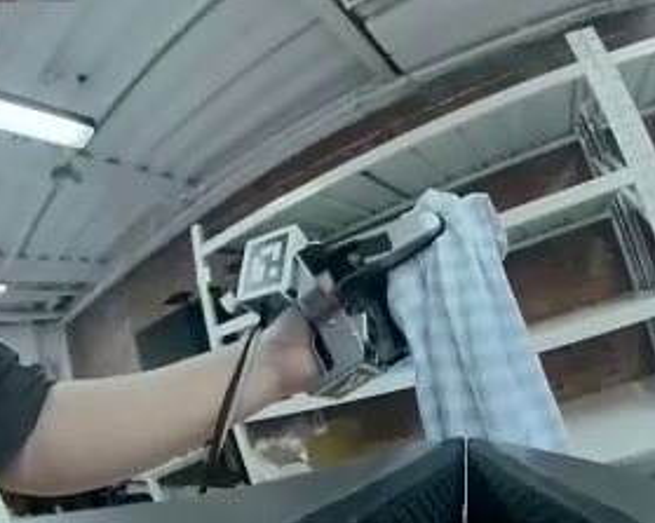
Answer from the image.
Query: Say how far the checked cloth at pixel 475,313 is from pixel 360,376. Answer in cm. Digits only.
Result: 12
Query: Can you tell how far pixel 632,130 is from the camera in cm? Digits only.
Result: 81
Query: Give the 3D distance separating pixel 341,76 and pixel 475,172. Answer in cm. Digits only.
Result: 123
